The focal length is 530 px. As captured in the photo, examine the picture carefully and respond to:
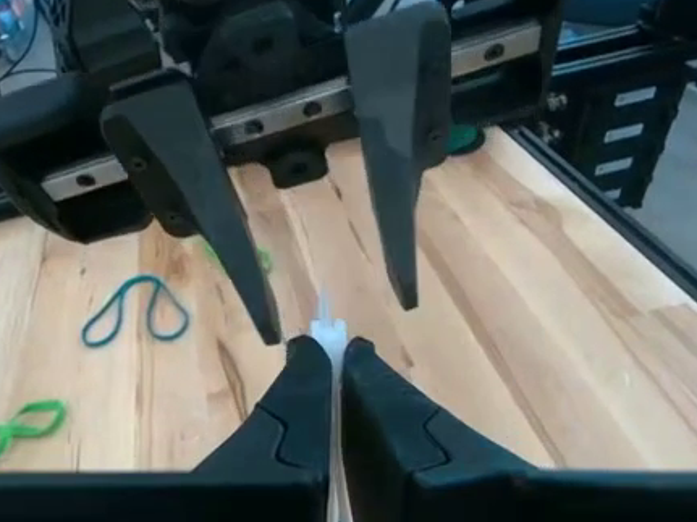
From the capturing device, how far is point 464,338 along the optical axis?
345 millimetres

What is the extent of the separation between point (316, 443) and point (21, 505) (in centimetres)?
3.6

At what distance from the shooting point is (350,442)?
85 mm

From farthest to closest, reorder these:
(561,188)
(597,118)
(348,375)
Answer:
(597,118)
(561,188)
(348,375)

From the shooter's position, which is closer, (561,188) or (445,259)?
(445,259)

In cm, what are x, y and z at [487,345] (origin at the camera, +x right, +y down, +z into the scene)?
(8.6, 5.3, 34.0)

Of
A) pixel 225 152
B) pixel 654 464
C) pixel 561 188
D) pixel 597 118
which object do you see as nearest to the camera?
pixel 225 152

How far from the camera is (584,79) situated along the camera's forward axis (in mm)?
583

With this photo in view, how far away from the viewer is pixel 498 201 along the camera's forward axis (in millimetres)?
453

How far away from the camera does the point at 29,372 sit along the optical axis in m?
0.343

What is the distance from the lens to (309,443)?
6.3 cm

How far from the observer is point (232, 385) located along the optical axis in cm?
32.8

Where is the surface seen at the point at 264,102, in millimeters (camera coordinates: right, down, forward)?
(-28, -52, 172)

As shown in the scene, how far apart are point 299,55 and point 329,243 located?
0.871 ft

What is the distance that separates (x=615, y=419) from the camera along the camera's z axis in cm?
29.7

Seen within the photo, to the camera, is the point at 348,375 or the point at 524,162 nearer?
the point at 348,375

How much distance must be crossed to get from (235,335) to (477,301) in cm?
16.8

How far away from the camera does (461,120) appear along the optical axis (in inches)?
7.77

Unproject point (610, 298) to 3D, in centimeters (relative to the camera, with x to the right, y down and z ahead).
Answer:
(17.0, 2.5, 36.3)

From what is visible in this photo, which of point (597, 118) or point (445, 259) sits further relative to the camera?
point (597, 118)

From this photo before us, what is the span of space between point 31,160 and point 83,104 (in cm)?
3.0

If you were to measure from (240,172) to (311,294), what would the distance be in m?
0.200

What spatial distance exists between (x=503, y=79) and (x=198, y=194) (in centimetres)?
11.5
